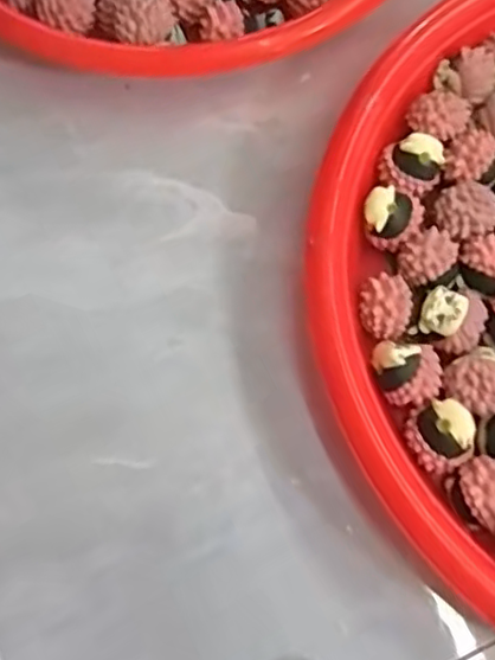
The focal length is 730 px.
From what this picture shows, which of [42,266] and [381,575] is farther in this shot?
[42,266]

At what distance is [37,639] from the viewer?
8.56 inches

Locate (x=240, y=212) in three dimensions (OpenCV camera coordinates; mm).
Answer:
(-2, -41, 248)

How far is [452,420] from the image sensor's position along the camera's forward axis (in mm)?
207

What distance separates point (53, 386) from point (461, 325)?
5.01 inches

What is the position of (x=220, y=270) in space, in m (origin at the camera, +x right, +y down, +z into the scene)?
(-0.009, -0.020, 0.243)

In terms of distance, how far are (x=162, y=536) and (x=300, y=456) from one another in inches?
1.84

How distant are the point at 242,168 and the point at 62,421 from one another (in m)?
0.103

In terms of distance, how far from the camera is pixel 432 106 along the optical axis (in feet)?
0.752

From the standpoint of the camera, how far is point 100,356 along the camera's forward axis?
239 millimetres

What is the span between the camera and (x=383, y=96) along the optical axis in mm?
229

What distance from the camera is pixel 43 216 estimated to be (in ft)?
0.819

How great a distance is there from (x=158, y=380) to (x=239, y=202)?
0.066 meters

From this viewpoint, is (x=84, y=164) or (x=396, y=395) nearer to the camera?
(x=396, y=395)

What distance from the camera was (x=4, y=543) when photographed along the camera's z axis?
22.4 cm

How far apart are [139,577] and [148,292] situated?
3.41 inches

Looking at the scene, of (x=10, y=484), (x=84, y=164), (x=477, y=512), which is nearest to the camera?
(x=477, y=512)

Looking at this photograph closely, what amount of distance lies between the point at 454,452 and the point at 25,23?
0.189m

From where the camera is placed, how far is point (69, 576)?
22.1 cm

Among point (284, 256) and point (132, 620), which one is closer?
point (132, 620)

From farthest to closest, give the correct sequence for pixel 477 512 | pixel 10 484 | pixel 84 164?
pixel 84 164 → pixel 10 484 → pixel 477 512

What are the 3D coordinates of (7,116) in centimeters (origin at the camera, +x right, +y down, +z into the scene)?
(-8.6, -7.7, 26.1)

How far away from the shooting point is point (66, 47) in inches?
9.25
